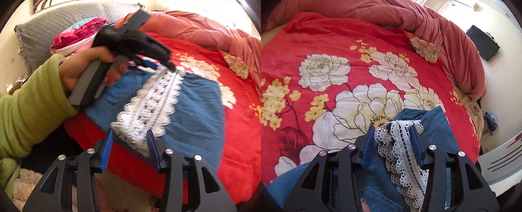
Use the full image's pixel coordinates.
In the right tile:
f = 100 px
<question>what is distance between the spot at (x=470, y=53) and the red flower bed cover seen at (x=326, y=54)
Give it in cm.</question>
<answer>approx. 64 centimeters</answer>
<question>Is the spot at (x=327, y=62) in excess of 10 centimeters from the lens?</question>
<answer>yes</answer>
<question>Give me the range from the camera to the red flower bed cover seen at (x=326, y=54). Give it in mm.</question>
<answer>approx. 171 millimeters</answer>
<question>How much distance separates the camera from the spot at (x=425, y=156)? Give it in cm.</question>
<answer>approx. 7 centimeters</answer>
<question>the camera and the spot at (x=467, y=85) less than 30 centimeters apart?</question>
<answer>no</answer>
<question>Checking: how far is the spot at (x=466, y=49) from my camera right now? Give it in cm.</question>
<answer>approx. 38 centimeters</answer>
